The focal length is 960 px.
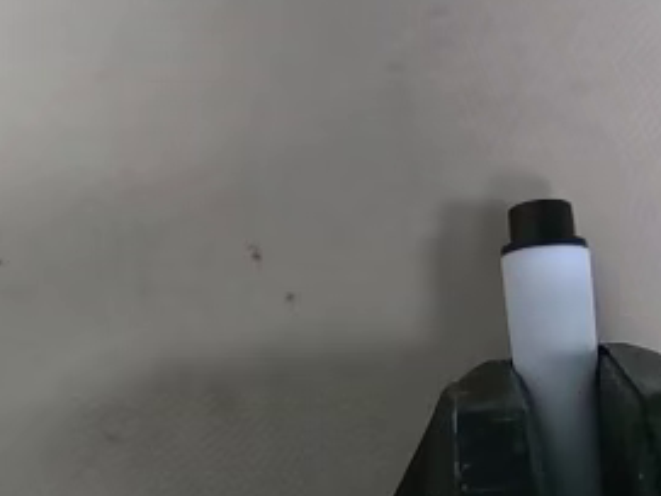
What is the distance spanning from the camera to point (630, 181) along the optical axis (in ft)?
0.386

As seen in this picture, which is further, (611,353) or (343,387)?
(343,387)

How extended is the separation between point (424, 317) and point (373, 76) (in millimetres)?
31

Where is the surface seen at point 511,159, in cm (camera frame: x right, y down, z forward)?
(2.3, -1.1, 12.0)

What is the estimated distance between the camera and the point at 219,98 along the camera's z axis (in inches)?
4.95

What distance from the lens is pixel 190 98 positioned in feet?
0.415

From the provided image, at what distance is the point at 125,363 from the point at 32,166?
0.028 metres

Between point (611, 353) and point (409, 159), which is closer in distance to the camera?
point (611, 353)

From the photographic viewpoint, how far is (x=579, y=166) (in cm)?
11.9

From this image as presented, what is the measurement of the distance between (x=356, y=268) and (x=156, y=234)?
25mm

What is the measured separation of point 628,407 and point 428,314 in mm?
41

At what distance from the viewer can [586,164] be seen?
0.389ft

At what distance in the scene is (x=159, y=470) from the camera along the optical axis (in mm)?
119

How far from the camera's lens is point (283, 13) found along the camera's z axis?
0.127m

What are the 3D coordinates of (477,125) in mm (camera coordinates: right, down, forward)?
(19, -16, 121)

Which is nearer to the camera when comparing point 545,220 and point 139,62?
point 545,220

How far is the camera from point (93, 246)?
0.125m

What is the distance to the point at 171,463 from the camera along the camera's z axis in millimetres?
119

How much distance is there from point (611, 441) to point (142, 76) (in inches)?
3.03

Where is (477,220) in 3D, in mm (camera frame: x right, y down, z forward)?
(18, -3, 119)

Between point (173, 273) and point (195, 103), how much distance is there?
0.072 ft
